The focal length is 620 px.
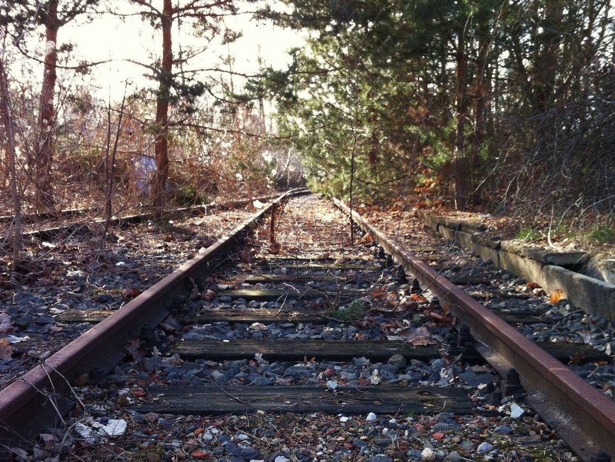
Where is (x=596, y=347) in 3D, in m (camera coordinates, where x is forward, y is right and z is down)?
(3.85, 1.82, 0.73)

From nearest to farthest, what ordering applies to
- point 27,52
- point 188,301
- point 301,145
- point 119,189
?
1. point 188,301
2. point 27,52
3. point 119,189
4. point 301,145

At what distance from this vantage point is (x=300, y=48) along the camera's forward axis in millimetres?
14118

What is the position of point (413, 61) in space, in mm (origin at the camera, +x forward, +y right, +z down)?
(11968, 2051, -3275)

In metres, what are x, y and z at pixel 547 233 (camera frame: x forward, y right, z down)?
(6.95, 2.72, 0.02)

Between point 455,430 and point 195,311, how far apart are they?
2670 millimetres

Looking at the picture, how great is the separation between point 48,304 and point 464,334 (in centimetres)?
312

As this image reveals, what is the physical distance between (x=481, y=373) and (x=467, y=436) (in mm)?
829

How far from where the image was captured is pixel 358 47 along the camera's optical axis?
458 inches

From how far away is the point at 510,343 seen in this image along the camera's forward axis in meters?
3.31

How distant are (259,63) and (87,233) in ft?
20.7

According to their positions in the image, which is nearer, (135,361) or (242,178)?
(135,361)

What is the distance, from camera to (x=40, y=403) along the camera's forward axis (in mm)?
2650

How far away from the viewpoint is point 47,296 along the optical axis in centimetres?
506

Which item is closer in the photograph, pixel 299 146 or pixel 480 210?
pixel 480 210

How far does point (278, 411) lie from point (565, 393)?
128 centimetres

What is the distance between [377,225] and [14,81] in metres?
7.00

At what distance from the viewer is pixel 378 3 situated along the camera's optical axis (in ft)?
37.8

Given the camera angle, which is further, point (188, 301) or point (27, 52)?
point (27, 52)

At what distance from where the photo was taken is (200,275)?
6032 millimetres

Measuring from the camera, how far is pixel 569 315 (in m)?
4.67

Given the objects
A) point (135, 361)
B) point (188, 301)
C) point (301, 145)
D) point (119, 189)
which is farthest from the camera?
point (301, 145)

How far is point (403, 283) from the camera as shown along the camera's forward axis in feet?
19.9
